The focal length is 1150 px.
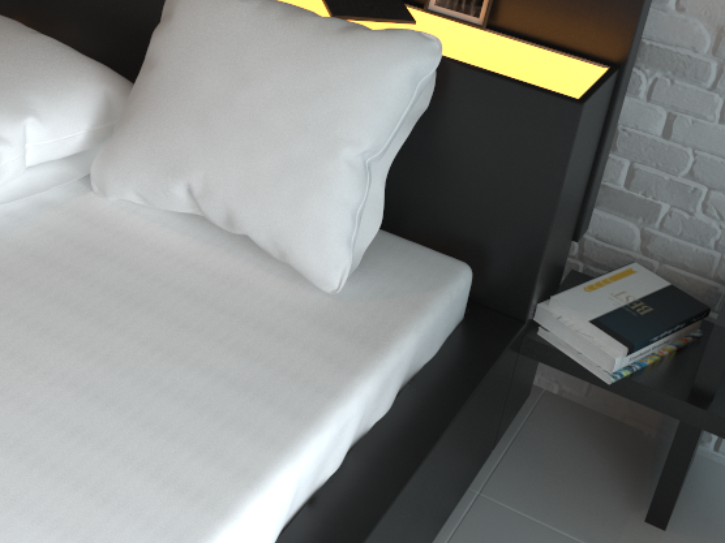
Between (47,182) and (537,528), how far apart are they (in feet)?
3.54

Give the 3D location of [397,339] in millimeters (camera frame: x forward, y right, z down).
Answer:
(1813, 53, 104)

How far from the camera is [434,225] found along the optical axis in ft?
6.88

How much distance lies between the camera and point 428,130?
6.62 feet

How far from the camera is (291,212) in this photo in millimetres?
1833

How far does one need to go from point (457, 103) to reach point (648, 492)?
2.84 ft

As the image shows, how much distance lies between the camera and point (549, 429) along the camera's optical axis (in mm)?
2392

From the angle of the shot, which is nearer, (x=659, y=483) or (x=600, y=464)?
(x=659, y=483)

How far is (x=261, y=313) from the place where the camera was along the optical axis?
181 centimetres

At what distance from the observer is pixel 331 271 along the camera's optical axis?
6.09 ft

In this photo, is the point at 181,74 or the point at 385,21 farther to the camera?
the point at 385,21

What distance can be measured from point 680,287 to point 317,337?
0.84m

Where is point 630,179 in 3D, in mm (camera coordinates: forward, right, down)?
(2207, 512, -178)

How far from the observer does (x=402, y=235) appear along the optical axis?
7.02ft

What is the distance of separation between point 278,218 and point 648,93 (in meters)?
0.76

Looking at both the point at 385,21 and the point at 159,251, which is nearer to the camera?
the point at 159,251

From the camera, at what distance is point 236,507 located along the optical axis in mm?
1458

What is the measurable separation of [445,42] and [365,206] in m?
0.33

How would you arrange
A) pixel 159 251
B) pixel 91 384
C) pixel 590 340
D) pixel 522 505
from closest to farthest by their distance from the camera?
pixel 91 384 → pixel 159 251 → pixel 590 340 → pixel 522 505

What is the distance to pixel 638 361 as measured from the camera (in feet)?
6.80

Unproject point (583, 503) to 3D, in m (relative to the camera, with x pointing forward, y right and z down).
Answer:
(2.22, 0.41, 0.43)

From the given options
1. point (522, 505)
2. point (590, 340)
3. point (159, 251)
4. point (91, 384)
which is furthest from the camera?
point (522, 505)

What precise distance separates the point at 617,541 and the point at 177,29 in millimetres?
1210
